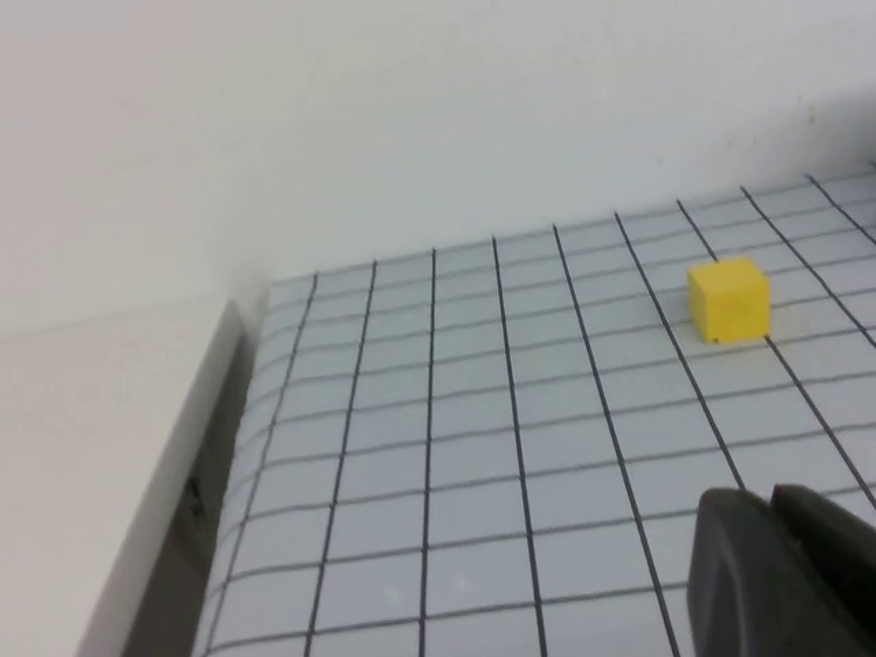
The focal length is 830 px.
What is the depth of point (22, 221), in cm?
63.6
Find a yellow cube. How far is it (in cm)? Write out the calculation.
Pixel: (728, 290)
Edges: (724, 260), (735, 341)
Apparent size = √((735 - 724)² + (341 - 260)²) = 82 px
Real size ≈ 4.7 cm
Depth = focal length · real size / apparent size = 830 · 4.7 / 82 = 47.6 cm
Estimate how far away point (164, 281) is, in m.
0.67
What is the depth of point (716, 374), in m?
0.45
